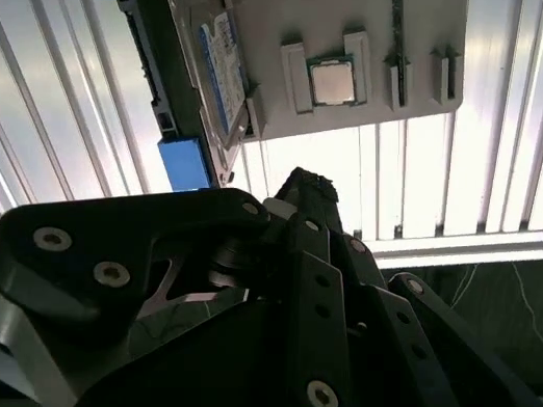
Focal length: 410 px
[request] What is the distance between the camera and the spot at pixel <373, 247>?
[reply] Depth: 41.4cm.
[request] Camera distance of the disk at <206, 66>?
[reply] Approximately 21.4cm.
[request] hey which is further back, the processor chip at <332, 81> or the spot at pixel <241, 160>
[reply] The spot at pixel <241, 160>, by depth.
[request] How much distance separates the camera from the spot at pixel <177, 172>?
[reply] Depth: 20.9cm.
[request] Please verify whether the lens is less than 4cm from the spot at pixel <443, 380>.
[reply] no
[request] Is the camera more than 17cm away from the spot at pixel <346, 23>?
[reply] yes
